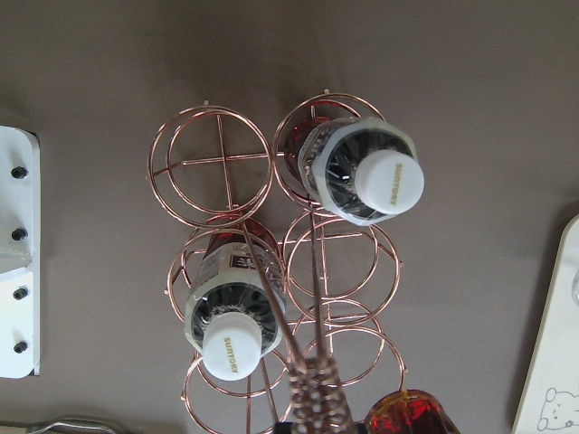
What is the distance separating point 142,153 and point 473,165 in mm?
324

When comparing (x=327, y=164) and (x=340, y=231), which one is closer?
(x=327, y=164)

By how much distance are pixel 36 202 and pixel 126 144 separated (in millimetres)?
105

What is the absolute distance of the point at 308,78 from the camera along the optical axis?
391 millimetres

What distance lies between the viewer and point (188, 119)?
0.395m

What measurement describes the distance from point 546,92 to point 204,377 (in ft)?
1.493

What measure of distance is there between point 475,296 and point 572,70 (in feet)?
0.797

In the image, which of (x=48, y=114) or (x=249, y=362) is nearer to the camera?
(x=249, y=362)

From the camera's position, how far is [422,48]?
0.389 metres

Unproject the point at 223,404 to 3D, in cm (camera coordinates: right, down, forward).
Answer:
(-7.5, 20.9, 47.4)

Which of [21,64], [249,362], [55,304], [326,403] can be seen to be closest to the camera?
[326,403]

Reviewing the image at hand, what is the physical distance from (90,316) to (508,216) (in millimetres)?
448

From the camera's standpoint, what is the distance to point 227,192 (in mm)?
414

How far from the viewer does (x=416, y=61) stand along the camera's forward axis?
392 mm

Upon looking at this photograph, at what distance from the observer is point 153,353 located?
1.489 ft

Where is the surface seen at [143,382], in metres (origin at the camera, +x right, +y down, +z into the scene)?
(-0.161, 0.179, 0.462)

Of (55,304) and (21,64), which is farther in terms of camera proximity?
(55,304)

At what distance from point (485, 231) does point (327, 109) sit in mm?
207

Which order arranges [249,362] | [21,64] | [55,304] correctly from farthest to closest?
1. [55,304]
2. [21,64]
3. [249,362]

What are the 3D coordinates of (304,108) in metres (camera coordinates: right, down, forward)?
(0.014, -0.104, 0.396)

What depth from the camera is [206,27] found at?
14.82 inches

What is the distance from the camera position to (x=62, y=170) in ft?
1.318

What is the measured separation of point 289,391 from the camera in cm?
47.1
